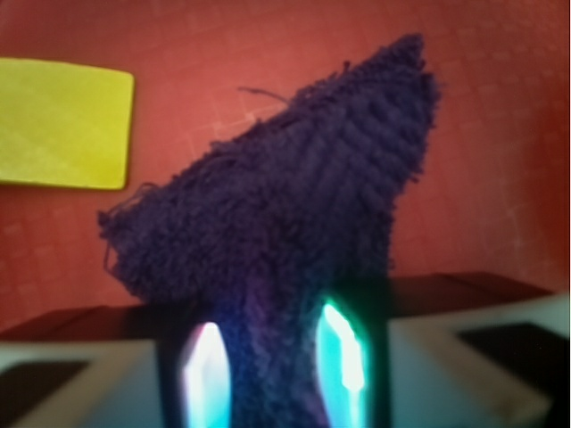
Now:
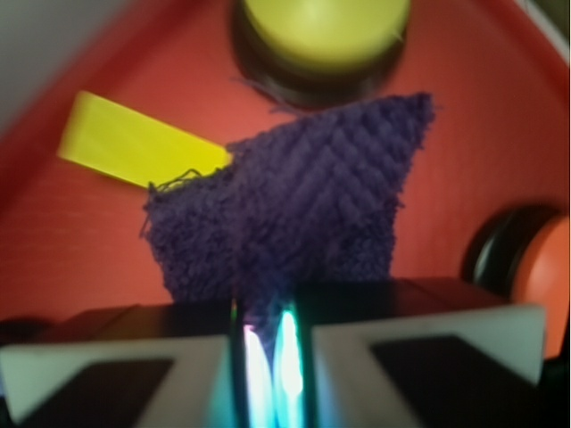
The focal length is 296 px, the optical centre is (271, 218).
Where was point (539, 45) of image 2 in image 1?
out of view
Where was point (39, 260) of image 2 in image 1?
out of view
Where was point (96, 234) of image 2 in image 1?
out of view
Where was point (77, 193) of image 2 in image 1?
out of view
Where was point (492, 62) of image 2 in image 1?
out of view
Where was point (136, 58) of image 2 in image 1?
out of view
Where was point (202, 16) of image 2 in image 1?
out of view
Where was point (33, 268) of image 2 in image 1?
out of view
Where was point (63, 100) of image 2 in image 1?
out of view
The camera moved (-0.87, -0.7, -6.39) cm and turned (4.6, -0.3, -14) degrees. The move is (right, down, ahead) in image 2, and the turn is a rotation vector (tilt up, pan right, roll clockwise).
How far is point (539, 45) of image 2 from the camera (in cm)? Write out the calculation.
Match in image 1: out of view, so can't triangulate
Depth by eye ≈ 15.5 cm
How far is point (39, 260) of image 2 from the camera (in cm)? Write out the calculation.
Match in image 1: out of view, so can't triangulate
Depth by eye ≈ 14.0 cm
